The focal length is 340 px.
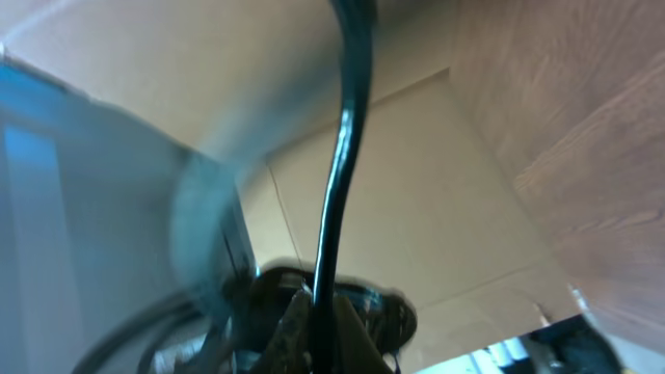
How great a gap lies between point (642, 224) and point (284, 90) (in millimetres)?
734

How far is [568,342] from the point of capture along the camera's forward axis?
2.678 metres

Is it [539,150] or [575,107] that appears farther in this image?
[539,150]

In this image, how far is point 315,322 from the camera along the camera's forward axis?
74 mm

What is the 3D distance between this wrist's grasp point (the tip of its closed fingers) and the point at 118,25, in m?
0.609

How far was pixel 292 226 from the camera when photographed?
112.2cm

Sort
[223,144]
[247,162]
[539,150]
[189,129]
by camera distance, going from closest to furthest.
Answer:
[539,150] → [189,129] → [223,144] → [247,162]

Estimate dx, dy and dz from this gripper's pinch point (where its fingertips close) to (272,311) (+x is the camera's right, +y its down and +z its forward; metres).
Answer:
(-0.029, 0.031, 0.081)

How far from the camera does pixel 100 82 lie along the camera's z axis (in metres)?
0.613

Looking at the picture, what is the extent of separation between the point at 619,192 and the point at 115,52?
856 millimetres

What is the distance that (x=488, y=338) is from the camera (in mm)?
891

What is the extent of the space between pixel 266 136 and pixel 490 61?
61.9 centimetres

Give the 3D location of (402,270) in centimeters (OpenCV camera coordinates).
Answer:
(21.4, 25.1, 98.9)

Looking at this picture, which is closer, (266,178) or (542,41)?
(542,41)

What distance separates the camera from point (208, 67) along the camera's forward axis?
0.670 meters

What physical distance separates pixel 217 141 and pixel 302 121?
25.0 centimetres

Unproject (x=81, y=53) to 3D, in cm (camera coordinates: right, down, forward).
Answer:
(-40.4, -21.4, 54.4)

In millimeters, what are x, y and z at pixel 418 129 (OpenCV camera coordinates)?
(280, -177, 1069)

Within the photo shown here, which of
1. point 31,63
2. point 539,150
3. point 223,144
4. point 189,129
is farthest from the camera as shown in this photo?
point 223,144

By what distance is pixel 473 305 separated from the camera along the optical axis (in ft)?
3.014

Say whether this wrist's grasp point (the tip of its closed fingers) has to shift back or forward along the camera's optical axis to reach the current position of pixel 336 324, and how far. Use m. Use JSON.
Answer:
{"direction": "back", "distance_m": 0.022}

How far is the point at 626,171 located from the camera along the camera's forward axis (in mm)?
496

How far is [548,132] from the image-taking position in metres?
0.645

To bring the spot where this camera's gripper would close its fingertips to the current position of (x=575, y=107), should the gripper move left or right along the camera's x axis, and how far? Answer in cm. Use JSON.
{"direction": "right", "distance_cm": 39.5}

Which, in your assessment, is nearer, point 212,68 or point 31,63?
point 31,63

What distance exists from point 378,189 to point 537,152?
459mm

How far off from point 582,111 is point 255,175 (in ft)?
3.141
